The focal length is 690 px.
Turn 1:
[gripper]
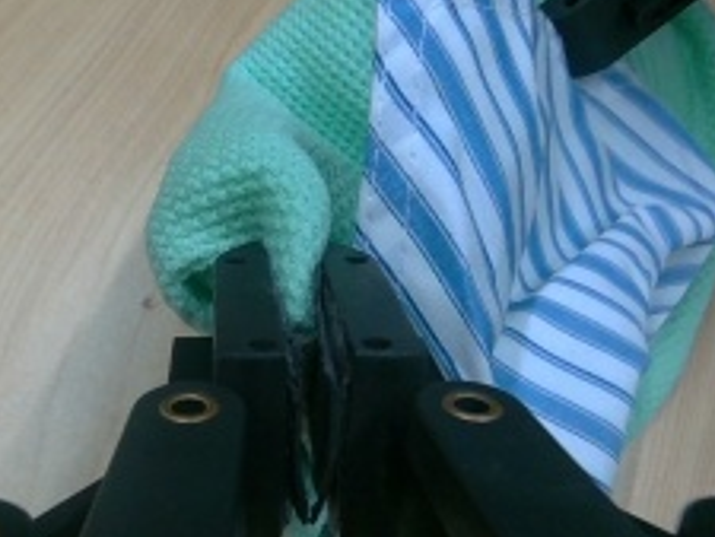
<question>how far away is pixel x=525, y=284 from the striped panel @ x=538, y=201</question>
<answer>~16 mm</answer>
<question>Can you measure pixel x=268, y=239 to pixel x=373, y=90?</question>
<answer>~42 mm</answer>
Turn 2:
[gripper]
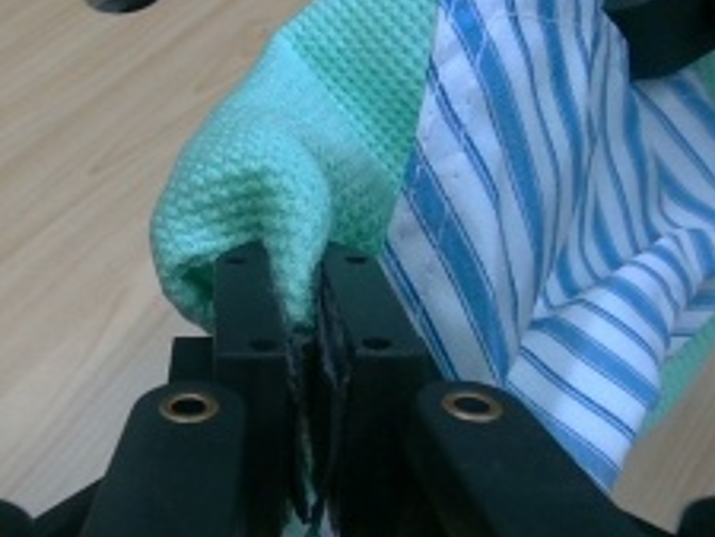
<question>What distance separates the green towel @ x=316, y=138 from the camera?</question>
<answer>~118 mm</answer>
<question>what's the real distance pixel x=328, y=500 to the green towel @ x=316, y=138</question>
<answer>~60 mm</answer>
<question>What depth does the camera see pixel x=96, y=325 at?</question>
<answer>~272 mm</answer>
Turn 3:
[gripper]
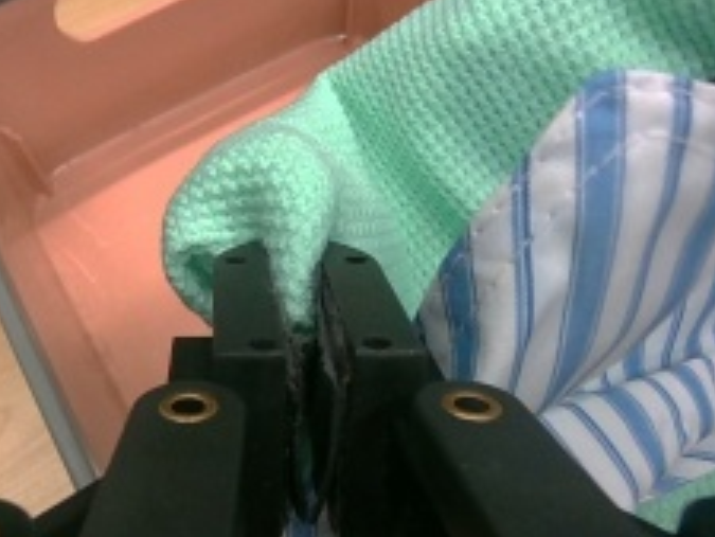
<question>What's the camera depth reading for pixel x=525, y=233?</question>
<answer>~97 mm</answer>
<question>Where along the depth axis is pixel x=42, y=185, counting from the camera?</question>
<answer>~270 mm</answer>
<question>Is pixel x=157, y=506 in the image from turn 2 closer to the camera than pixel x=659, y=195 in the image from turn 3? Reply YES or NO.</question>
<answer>YES</answer>
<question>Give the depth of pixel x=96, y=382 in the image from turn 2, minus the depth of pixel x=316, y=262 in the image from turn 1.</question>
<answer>154 mm</answer>
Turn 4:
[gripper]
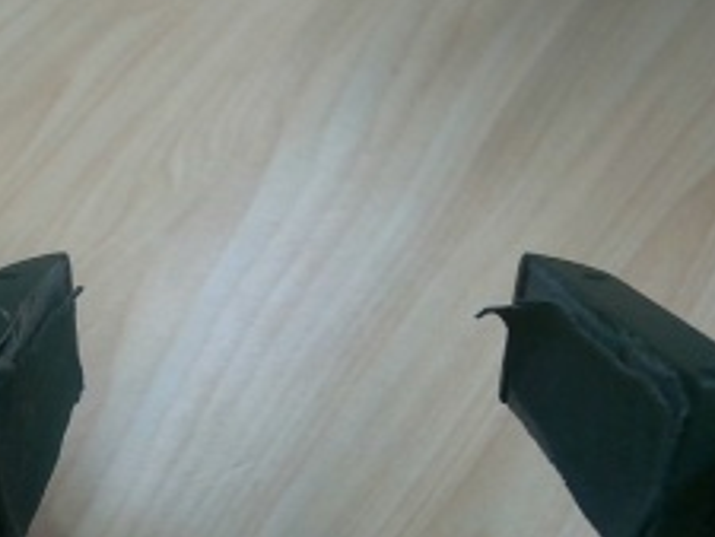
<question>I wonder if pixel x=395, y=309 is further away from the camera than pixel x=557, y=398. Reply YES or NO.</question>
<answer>YES</answer>
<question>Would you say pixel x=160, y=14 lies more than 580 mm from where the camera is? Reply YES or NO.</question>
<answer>NO</answer>
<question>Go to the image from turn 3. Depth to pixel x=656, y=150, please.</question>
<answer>~97 mm</answer>
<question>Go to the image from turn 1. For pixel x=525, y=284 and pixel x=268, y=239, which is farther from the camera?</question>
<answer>pixel x=525, y=284</answer>
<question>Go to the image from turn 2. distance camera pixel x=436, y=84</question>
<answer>~128 mm</answer>
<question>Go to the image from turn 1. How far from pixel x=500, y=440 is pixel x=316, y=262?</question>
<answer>~42 mm</answer>
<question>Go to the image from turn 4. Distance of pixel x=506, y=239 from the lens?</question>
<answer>~230 mm</answer>
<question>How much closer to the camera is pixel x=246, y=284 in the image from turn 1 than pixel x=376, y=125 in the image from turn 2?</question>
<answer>51 mm</answer>
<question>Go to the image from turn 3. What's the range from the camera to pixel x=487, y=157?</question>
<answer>~137 mm</answer>
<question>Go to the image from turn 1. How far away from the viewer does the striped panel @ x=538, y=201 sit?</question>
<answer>~138 mm</answer>
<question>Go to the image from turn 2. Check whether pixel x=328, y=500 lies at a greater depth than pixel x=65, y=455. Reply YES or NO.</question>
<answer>NO</answer>
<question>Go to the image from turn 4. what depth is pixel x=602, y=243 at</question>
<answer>~228 mm</answer>
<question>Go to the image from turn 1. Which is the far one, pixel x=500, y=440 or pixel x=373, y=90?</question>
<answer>pixel x=373, y=90</answer>
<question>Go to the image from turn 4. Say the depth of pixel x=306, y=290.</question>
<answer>~223 mm</answer>
